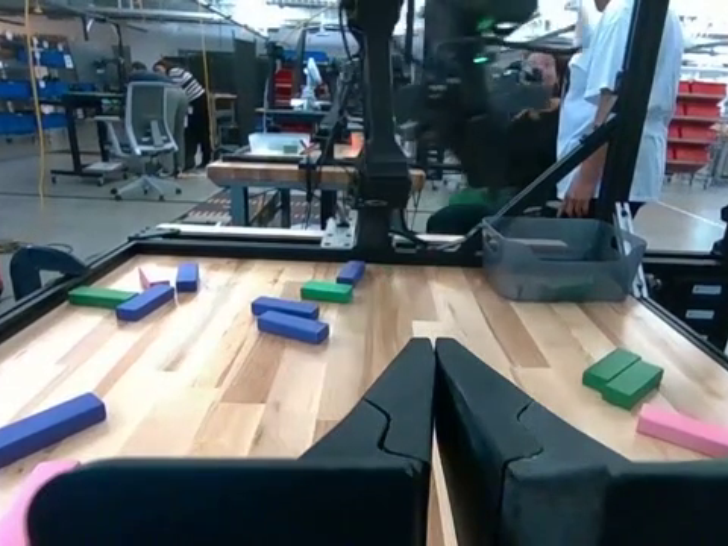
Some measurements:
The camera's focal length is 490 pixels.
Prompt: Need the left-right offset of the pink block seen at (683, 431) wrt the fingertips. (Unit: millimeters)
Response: It's 216 mm to the right.

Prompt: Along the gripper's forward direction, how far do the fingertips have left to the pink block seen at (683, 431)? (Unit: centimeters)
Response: 22.0 cm forward.

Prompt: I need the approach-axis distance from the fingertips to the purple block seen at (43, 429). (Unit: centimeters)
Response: 18.8 cm.

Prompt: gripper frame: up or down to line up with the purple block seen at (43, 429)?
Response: Shift down.

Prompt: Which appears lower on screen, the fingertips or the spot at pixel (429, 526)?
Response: In the photo, the spot at pixel (429, 526) appears lower than the fingertips.

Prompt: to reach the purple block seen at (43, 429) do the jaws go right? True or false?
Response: False

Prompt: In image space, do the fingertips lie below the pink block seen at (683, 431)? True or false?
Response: False.

